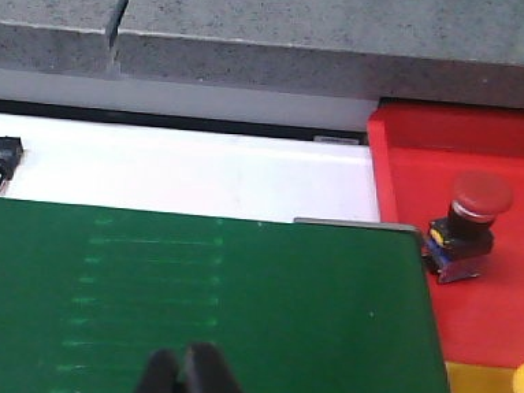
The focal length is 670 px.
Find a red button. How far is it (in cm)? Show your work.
Pixel: (483, 192)
Edges: (454, 193), (512, 193)
Size in pixels = 512 - 454 = 58 px
Actual size ≈ 3.5 cm
Depth = focal length · actual size / size in pixels = 670 · 3.5 / 58 = 40.4 cm
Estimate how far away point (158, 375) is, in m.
0.103
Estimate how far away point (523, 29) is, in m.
0.543
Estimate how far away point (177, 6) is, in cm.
55.8
